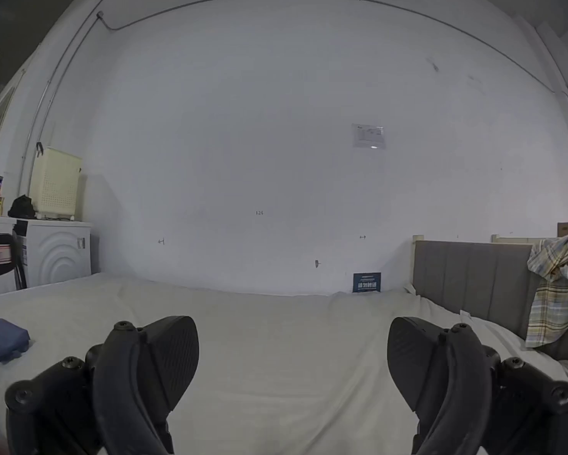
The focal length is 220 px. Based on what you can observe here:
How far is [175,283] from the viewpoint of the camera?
1271mm

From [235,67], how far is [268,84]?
1.048 ft

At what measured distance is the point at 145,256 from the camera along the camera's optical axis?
1288 millimetres

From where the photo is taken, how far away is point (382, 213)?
1.244 metres

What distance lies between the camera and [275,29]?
1312mm

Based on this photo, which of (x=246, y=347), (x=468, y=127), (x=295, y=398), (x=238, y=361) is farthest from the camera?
(x=468, y=127)

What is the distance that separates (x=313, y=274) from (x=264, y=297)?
12.55 inches

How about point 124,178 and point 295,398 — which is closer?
point 295,398

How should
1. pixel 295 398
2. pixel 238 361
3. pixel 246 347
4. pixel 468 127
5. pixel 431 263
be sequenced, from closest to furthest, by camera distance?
pixel 295 398, pixel 238 361, pixel 246 347, pixel 431 263, pixel 468 127

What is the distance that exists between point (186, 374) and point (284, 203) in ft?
3.949

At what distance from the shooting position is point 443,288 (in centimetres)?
80.8

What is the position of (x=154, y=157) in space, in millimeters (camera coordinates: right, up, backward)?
(-912, 475, -1312)

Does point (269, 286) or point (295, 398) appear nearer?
point (295, 398)

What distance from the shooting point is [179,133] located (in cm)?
130.9

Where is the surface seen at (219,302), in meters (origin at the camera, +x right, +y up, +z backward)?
(-0.309, -0.358, -0.987)

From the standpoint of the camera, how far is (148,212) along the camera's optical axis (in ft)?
4.265

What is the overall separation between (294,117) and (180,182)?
33.22 inches

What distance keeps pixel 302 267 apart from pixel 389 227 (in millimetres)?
582

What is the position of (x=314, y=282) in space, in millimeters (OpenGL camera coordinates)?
(176, -323, -1244)

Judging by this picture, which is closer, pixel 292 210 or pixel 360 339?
pixel 360 339

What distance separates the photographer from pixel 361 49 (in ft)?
4.208

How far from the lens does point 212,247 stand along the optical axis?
1.271 m

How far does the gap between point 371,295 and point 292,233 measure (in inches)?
22.62
